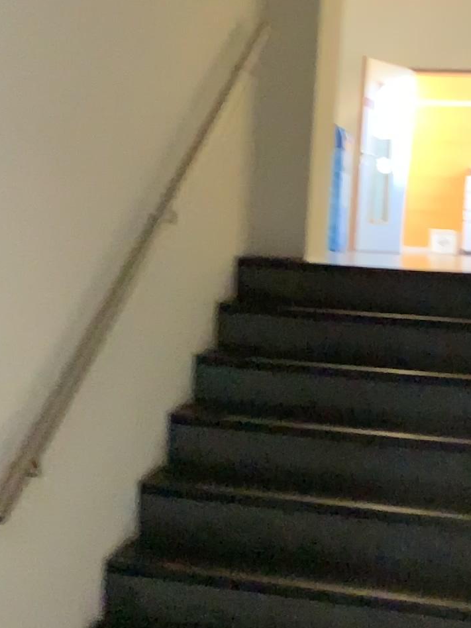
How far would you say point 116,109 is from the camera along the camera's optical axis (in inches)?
108

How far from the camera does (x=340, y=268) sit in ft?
13.8

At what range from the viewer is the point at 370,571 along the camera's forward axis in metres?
2.91

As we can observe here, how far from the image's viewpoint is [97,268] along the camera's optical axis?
2.66 metres

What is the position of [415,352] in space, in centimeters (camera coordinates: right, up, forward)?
(64, -14, 374)

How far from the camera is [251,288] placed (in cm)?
403

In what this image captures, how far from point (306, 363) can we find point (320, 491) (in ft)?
2.13

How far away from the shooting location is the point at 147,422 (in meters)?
3.21

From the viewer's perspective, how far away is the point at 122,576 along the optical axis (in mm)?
2947

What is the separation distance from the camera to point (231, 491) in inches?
127

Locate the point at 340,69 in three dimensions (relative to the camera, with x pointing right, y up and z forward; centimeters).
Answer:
(47, 109, 480)

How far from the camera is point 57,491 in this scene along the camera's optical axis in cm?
253

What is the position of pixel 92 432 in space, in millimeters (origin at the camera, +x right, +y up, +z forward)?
(-368, -305, 2723)
